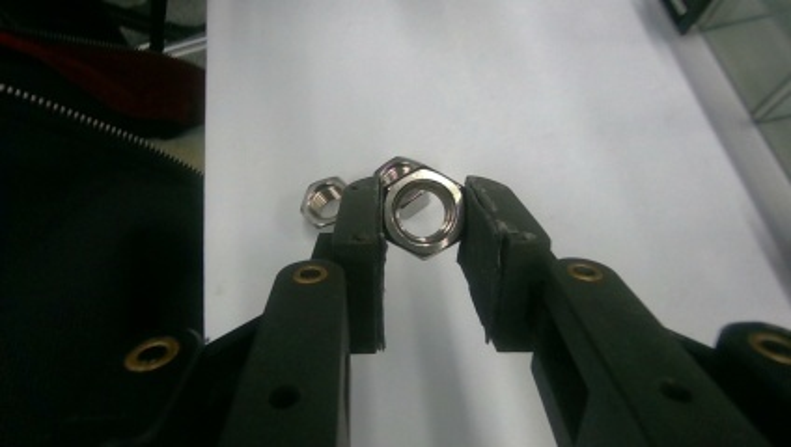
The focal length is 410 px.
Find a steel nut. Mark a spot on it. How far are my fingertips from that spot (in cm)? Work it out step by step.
Where the fingertips would meet: at (426, 254), depth ≈ 11.2 cm
Steel nut: at (325, 190), depth ≈ 16.6 cm
Ahead = object depth - fingertip depth = 16.6 - 11.2 = 5.4 cm
Right of the fingertips ≈ -3.7 cm
Down from the fingertips ≈ -2.2 cm
Total distance = √(ahead² + right² + down²) = √(5.4² + (-3.7)² + (-2.2)²) = 6.9 cm
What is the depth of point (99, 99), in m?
0.274
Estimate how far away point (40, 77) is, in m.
0.234
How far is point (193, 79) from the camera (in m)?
0.327
